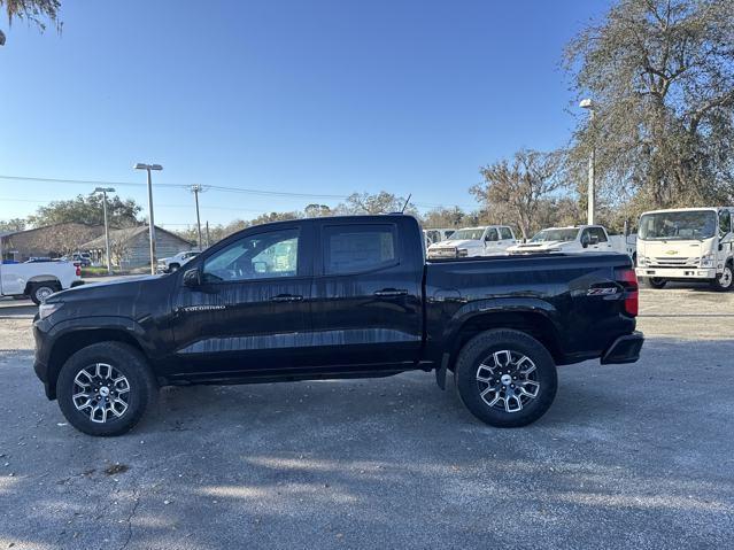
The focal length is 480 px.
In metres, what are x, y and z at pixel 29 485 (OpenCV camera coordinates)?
(-2.49, 1.55, 3.52)

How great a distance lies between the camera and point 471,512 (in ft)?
9.88

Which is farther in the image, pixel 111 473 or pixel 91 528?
pixel 111 473

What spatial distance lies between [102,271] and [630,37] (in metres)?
42.9

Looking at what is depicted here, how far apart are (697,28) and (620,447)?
707 inches

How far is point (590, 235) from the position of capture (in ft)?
55.7

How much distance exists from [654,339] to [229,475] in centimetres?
704

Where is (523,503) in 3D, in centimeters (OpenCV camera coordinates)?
(101, 148, 309)

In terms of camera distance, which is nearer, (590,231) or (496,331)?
(496,331)

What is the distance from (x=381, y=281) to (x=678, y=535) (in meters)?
2.68

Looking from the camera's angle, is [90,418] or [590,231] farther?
[590,231]

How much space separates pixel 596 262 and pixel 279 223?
2.93m

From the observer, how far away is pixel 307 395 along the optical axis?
17.6 ft

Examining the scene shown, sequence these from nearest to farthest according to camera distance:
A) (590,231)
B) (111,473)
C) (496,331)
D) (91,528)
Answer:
(91,528) → (111,473) → (496,331) → (590,231)

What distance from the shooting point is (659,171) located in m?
17.8

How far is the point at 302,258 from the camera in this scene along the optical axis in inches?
171

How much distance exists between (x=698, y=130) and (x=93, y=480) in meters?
20.8

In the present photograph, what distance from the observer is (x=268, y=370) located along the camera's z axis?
4333 mm

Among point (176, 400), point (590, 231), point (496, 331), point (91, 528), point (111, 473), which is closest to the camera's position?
point (91, 528)

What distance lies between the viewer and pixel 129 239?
177ft

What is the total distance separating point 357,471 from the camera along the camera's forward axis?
141 inches

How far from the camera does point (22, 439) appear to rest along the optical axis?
14.3 ft

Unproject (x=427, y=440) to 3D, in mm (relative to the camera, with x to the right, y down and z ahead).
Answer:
(520, 1415, 4077)
